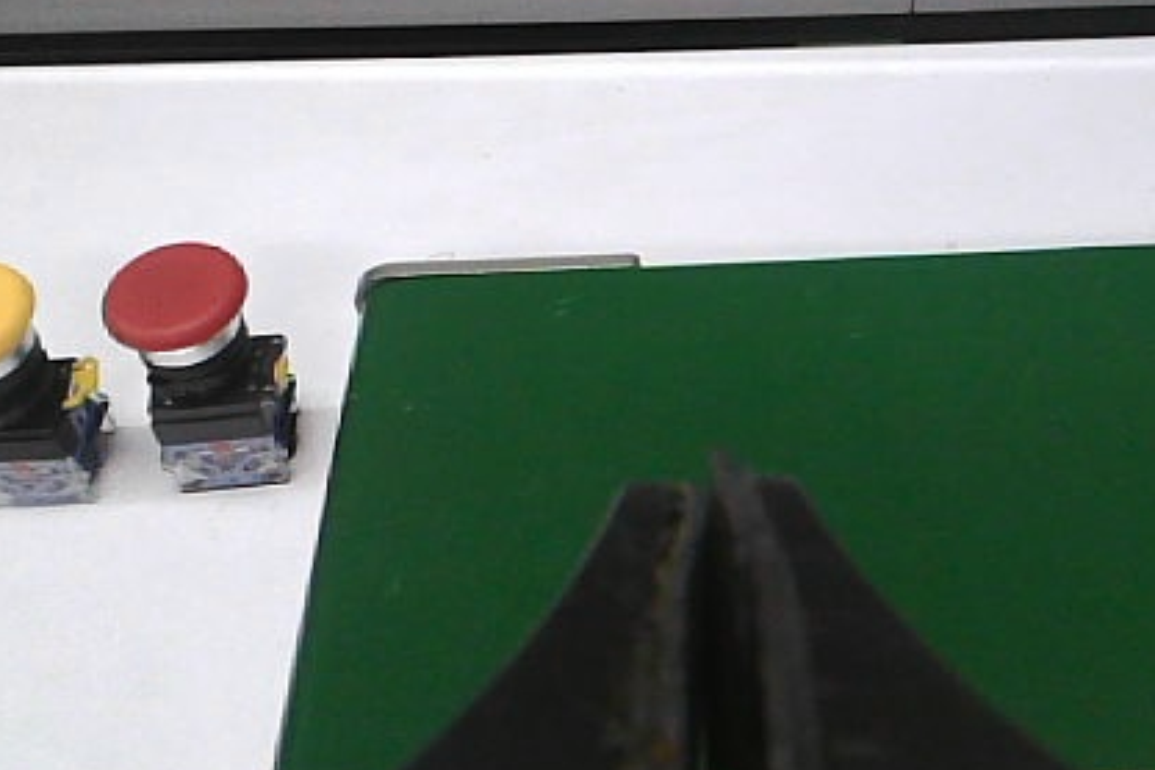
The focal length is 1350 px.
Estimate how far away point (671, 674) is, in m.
0.081
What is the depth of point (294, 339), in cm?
45.9
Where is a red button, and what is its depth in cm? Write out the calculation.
Position in the image: (175, 297)
Opposite edges: (106, 297), (245, 297)
Span in the image = 245 - 106 = 139 px
Real span ≈ 3.7 cm
Depth = focal length * real span / span in the image = 1350 * 3.7 / 139 = 35.9 cm
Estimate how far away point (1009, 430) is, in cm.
34.1
